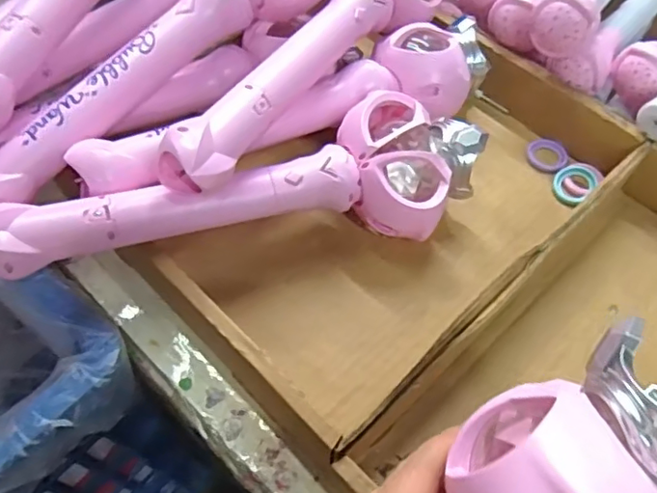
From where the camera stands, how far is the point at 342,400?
41.3 cm

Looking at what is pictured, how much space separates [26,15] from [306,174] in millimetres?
230

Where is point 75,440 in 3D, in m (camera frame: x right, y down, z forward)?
(-0.184, 0.143, 0.426)

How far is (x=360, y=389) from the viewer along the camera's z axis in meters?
0.417

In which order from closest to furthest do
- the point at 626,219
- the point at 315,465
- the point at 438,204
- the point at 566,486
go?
1. the point at 566,486
2. the point at 315,465
3. the point at 438,204
4. the point at 626,219

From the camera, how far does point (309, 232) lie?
0.496 metres

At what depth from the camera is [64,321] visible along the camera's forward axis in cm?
43.2

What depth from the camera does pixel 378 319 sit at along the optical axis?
453 mm

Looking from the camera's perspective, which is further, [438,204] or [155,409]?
[155,409]

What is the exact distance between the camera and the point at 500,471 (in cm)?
20.2

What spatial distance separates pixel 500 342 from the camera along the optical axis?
444 mm

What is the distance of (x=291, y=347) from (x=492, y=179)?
241 millimetres

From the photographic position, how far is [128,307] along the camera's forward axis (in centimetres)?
46.9

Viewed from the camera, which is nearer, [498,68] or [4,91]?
[4,91]

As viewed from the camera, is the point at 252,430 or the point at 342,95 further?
the point at 342,95

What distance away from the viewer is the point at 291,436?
0.405 metres

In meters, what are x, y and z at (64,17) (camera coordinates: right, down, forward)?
(-0.198, -0.171, 0.454)

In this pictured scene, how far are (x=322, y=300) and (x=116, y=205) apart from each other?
169 millimetres

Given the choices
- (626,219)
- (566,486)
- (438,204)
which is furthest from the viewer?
(626,219)

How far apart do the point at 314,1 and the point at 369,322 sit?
27.3cm

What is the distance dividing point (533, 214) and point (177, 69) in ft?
1.057

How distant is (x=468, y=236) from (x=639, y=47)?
222mm

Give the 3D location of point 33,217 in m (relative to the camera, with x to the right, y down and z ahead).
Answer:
(-0.190, -0.018, 0.383)
